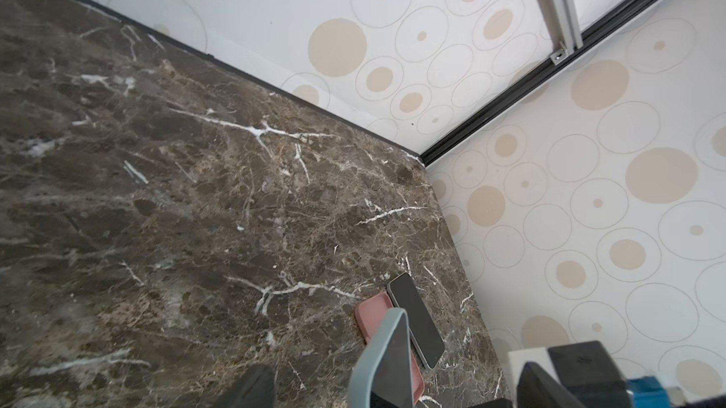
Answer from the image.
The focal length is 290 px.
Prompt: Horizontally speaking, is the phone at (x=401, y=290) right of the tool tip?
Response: Yes.

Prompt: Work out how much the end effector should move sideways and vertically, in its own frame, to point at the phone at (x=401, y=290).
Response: 14 millimeters right, 237 millimeters down.

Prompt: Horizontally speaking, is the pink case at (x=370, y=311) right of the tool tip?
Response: No.

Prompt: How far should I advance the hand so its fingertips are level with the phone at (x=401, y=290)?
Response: 324 millimeters.

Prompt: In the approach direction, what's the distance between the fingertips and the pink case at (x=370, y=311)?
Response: 252 millimeters.

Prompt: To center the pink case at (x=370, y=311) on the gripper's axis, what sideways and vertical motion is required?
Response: 34 millimeters left, 214 millimeters down.

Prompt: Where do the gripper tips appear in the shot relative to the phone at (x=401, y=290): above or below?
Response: Below.

